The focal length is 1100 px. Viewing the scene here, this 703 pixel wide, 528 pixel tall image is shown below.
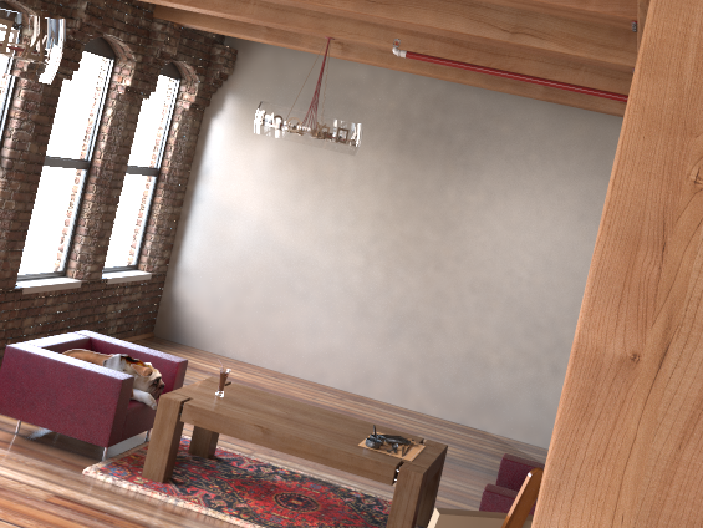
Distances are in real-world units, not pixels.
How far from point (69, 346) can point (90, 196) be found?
2.35 metres

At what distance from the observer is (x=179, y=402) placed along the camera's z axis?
713 cm

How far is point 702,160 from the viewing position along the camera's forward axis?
166 centimetres

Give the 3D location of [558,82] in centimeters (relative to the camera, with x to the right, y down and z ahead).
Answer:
(130, -114, 686)

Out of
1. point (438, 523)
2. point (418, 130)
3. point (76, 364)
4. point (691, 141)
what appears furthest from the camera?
point (418, 130)

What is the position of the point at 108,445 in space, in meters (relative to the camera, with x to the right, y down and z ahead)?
(-1.54, 1.14, 7.19)

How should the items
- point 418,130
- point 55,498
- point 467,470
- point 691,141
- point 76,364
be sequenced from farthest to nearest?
point 418,130
point 467,470
point 76,364
point 55,498
point 691,141

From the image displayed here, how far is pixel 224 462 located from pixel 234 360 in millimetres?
3600

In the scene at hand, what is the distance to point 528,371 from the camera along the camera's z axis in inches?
425

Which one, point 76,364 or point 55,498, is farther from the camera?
point 76,364

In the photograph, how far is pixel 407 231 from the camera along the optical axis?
11.0 m

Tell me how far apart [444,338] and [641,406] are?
366 inches

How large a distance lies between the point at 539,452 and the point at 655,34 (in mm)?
9214

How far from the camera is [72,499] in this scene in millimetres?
6597

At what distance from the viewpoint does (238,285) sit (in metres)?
11.5

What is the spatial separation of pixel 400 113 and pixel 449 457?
11.3 feet

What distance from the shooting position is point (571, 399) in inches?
68.0

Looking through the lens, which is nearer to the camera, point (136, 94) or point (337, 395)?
point (136, 94)

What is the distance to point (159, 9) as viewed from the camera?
974 cm

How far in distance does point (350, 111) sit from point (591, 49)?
5348mm

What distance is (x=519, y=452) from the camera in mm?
10363

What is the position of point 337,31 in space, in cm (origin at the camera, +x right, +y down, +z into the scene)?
(-10, -167, 783)

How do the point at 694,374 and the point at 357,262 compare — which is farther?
the point at 357,262
